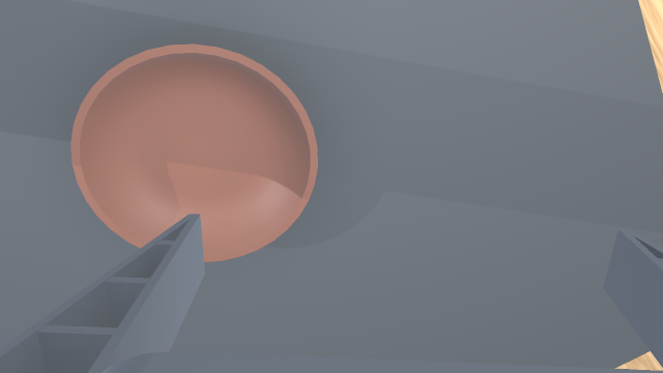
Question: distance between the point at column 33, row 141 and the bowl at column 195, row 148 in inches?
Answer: 2.5 inches

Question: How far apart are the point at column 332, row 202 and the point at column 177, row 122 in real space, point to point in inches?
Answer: 3.0 inches

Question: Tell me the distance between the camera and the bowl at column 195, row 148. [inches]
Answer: 8.5 inches

